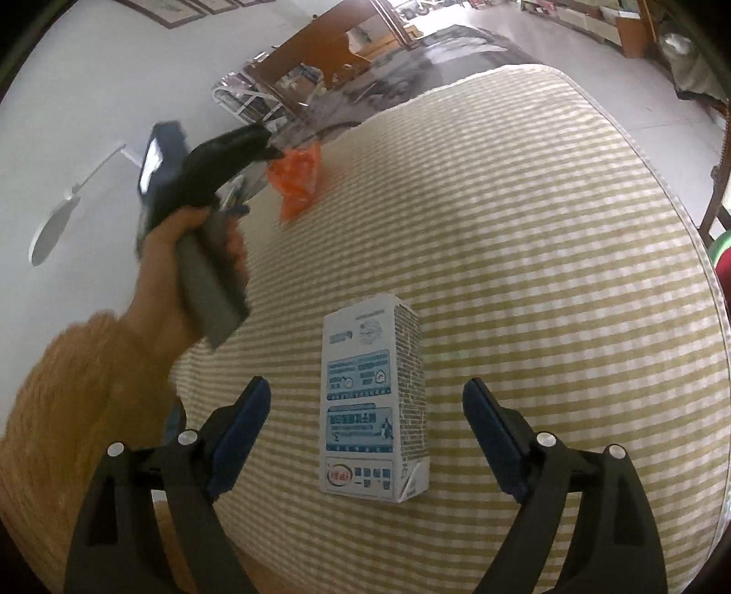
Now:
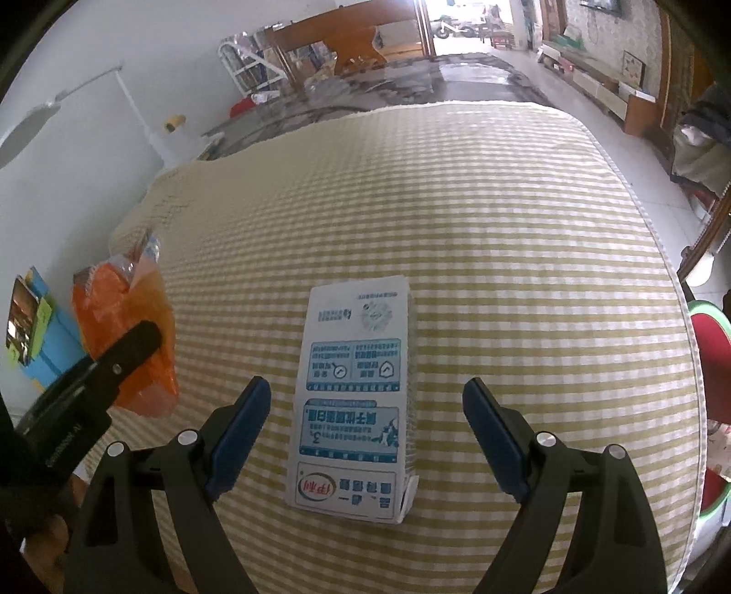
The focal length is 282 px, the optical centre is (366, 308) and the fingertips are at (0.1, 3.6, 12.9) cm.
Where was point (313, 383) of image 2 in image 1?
[331, 394]
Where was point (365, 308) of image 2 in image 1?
[362, 327]
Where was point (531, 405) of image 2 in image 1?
[532, 389]
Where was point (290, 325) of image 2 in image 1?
[313, 346]
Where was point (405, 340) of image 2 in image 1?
[393, 349]
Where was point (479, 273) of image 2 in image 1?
[472, 267]
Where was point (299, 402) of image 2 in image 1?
[323, 410]
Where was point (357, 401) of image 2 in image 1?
[362, 405]
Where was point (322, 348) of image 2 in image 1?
[335, 365]
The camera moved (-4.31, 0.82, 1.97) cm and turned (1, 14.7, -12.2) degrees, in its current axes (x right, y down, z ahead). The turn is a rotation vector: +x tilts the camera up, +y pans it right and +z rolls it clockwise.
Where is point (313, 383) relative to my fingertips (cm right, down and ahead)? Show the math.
In image 1: (331, 394)
Lens distortion: small
Corrected for the turn = (331, 394) rotated by (-1, -14.7, 12.2) degrees = (233, 388)
Shift in x = 233 − 313 = -80 px
Pixels from centre = 233 − 366 = -133 px
Depth = (focal length × move right − pixels from centre × move ahead) ÷ shift = (282 × (-4.31) − (-133) × 1.97) ÷ (-80) = (-1215.42 − (-262.01)) ÷ (-80) = -953.41 ÷ (-80) = 11.9 cm
Right of the camera = (x − centre x) × depth ÷ focal length = (313 − 366) × 11.9 ÷ 282 = -2.2 cm
Down from the camera = (y − centre y) × depth ÷ focal length = (383 − 308) × 11.9 ÷ 282 = 3.2 cm
From the fingertips = (right, down, depth) − fingertips = (-2.2, 3.2, 11.9) − (0.1, 3.6, 12.9) = (-2.3, -0.4, -1.0) cm
Is that point where the fingertips would close? maybe
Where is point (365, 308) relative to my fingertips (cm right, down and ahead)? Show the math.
In image 1: (362, 327)
Lens distortion: small
Corrected for the turn = (362, 327) rotated by (-1, -14.7, 12.2) degrees = (284, 324)
Shift in x = 284 − 365 = -81 px
Pixels from centre = 284 − 366 = -82 px
Depth = (focal length × move right − pixels from centre × move ahead) ÷ shift = (282 × (-4.31) − (-82) × 1.97) ÷ (-81) = (-1215.42 − (-161.54)) ÷ (-81) = -1053.88 ÷ (-81) = 13.0 cm
Right of the camera = (x − centre x) × depth ÷ focal length = (365 − 366) × 13.0 ÷ 282 = 0.0 cm
Down from the camera = (y − centre y) × depth ÷ focal length = (308 − 308) × 13.0 ÷ 282 = 0.0 cm
From the fingertips = (right, down, depth) − fingertips = (0.0, 0.0, 13.0) − (0.1, 3.6, 12.9) = (-0.1, -3.6, 0.1) cm
Is that point where the fingertips would close? no
